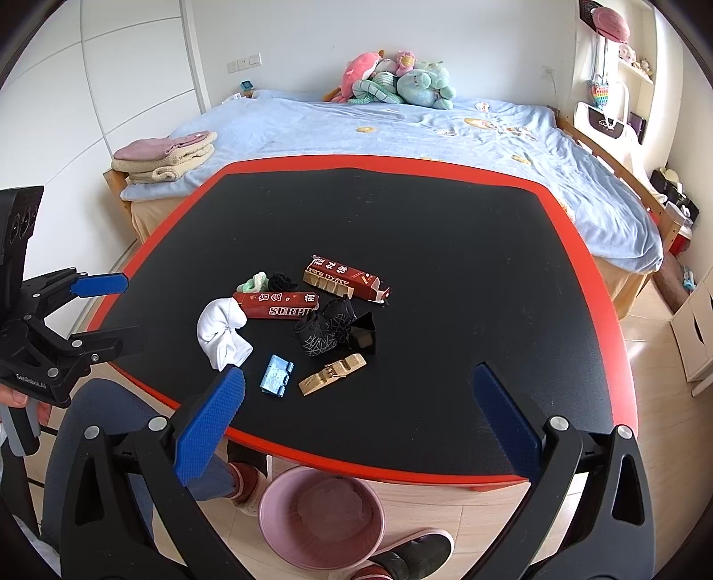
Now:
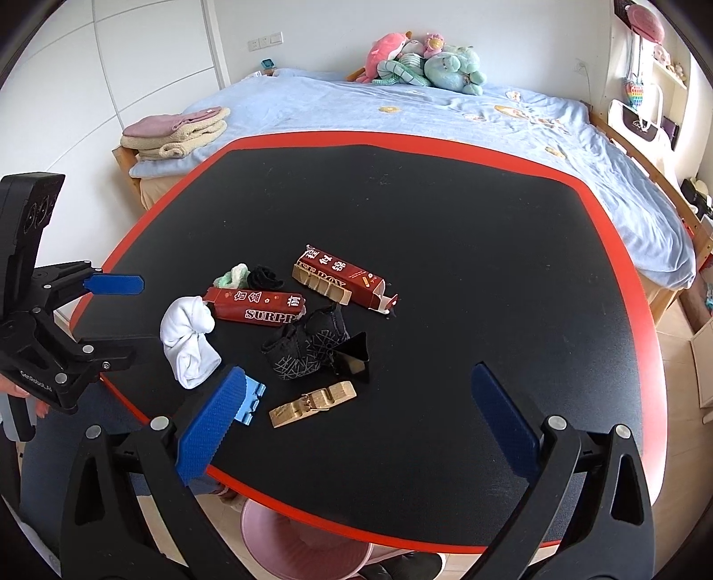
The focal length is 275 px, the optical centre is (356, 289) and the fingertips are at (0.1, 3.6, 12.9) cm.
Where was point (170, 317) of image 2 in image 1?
[207, 316]
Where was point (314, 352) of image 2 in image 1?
[332, 331]
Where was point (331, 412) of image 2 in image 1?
[348, 378]
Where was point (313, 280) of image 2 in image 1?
[321, 282]
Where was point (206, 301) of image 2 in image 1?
[237, 302]
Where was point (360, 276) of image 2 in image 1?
[359, 276]
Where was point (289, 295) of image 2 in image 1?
[305, 293]
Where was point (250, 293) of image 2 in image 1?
[272, 294]
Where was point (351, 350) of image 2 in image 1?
[363, 324]
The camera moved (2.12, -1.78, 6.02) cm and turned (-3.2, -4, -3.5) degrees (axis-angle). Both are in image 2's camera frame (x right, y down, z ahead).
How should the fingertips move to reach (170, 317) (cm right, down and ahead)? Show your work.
Same point in image 1: (207, 316)
Lens distortion: too large to triangulate
Depth ≈ 17.3 cm
Right of the camera ≈ -14.1 cm
Down from the camera ≈ 2.1 cm
From the fingertips = (right, down, depth) - fingertips = (-14.1, 2.1, 17.3) - (0.1, 3.6, 12.9) = (-14.2, -1.5, 4.4) cm
Would the fingertips close on that exact spot? no
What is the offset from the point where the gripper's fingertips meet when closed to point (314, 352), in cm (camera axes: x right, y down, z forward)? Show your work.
Same point in image 1: (332, 331)
Lens distortion: small
Without the rotation = (332, 331) rotated by (3.2, 4, 3.5) degrees = (349, 314)
Shift in y = 314 - 352 = -38 px
Pixels from centre = 314 - 289 = 25 px
Depth = (focal length × move down - pixels from centre × move ahead) / shift = (275 × (-1.78) - 25 × 6.02) / (-38) = (-489.5 - 150.5) / (-38) = -640 / (-38) = 16.8 cm
Right of the camera = (x - centre x) × depth / focal length = (314 - 356) × 16.8 / 275 = -2.6 cm
Down from the camera = (y - centre y) × depth / focal length = (352 - 289) × 16.8 / 275 = 3.8 cm
From the fingertips = (right, down, depth) - fingertips = (-2.6, 3.8, 16.8) - (0.1, 3.6, 12.9) = (-2.7, 0.2, 3.9) cm
Would the fingertips close on that exact spot? no
